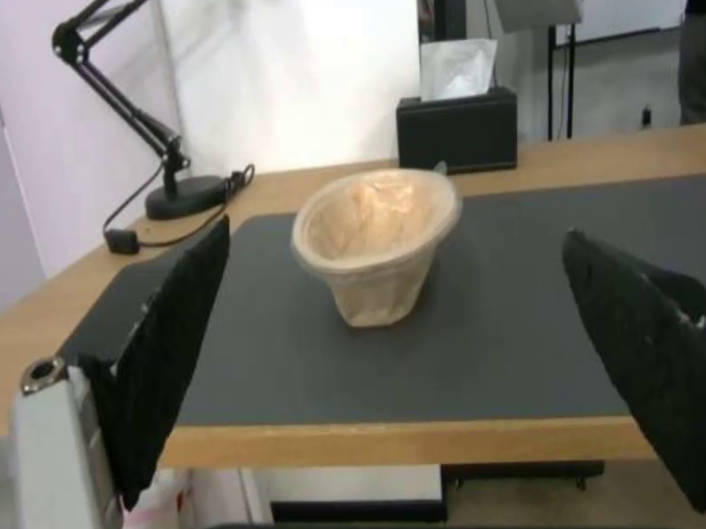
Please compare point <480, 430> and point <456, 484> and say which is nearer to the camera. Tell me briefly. Point <480, 430>, it seems.
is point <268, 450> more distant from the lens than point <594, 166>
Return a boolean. False
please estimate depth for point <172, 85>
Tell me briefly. Maybe 90.2 cm.
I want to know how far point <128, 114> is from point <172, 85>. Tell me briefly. That's roughly 17.3 cm.
